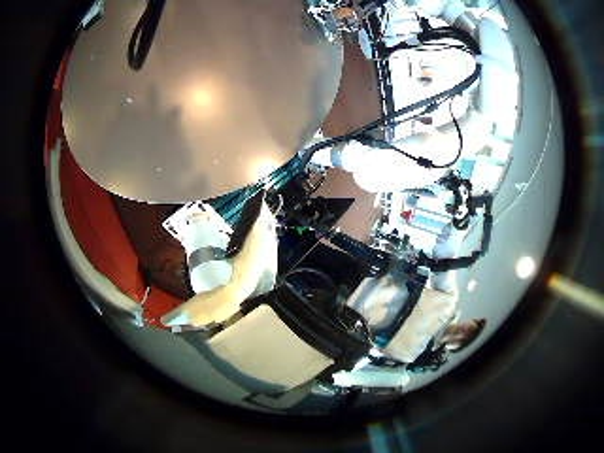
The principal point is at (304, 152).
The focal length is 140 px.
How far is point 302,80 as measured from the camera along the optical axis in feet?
1.209

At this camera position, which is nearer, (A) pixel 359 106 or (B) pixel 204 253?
(B) pixel 204 253

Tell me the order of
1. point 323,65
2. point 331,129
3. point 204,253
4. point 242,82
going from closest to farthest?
1. point 204,253
2. point 242,82
3. point 323,65
4. point 331,129

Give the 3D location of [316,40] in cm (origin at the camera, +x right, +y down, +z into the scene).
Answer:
(3.7, -35.5, 37.4)

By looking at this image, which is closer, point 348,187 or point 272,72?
point 272,72

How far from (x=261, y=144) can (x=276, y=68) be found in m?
0.186

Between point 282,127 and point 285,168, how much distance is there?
18.1 centimetres

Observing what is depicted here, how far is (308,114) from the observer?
40.4 centimetres

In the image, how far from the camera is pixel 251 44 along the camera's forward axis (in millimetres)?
256

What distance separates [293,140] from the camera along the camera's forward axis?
0.382 meters

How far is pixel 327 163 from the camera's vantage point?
45.3 cm

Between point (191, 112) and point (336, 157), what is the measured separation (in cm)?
37.1

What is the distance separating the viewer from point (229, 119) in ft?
0.857

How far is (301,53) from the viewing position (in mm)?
347

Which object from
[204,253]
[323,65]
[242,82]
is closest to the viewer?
[204,253]

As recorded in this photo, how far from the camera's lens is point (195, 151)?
0.739 feet

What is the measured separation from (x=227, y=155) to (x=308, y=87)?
0.925 feet

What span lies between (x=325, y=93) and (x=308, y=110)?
9.7cm

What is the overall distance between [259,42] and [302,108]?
0.203 m

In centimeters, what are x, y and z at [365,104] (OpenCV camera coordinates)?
(106.4, -85.3, 231.0)

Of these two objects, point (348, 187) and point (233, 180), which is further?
point (348, 187)

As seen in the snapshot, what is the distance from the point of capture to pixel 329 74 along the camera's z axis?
436mm

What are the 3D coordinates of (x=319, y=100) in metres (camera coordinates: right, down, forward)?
(0.048, -0.163, 0.426)
